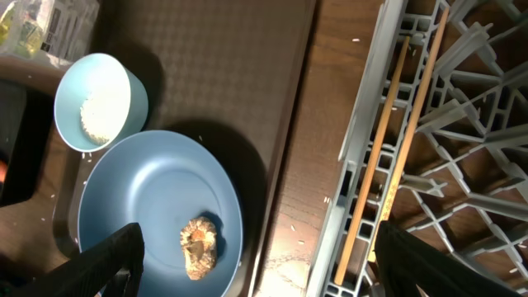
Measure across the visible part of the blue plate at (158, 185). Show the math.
True span ≈ 18.6 cm
Edge pixels: (78, 214), (240, 214)
Span in the image = 240 − 78 = 162 px
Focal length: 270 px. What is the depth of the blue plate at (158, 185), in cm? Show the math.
Depth = focal length × true span ÷ span in the image = 270 × 18.6 ÷ 162 = 31.0 cm
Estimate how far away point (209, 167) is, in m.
0.30
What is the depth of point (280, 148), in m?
0.29
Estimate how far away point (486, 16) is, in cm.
24.3
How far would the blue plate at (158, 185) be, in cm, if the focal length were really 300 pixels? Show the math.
Depth = focal length × true span ÷ span in the image = 300 × 18.6 ÷ 162 = 34.4 cm
